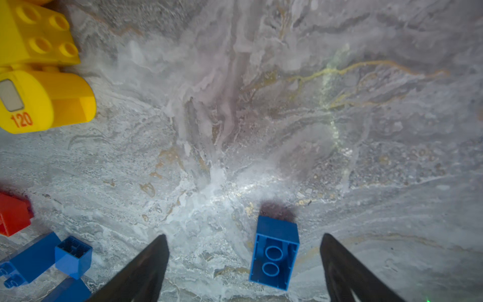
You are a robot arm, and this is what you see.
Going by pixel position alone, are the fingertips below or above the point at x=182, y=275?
In the photo, the fingertips are above the point at x=182, y=275.
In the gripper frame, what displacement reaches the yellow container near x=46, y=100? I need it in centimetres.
In the gripper's frame, the offset from the fingertips to the yellow container near x=46, y=100 is 13.2 cm to the left, 6.2 cm up and 5.6 cm forward.
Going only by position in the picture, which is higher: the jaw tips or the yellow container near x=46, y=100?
The yellow container near x=46, y=100 is higher in the picture.
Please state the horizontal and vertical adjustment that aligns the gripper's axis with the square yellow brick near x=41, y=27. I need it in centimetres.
The sideways and vertical offset from the gripper's axis to the square yellow brick near x=41, y=27 is 13.3 cm to the left and 10.3 cm up.
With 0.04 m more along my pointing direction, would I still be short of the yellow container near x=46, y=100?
Yes.
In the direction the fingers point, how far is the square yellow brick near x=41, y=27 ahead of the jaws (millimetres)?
I'd say 74 mm.
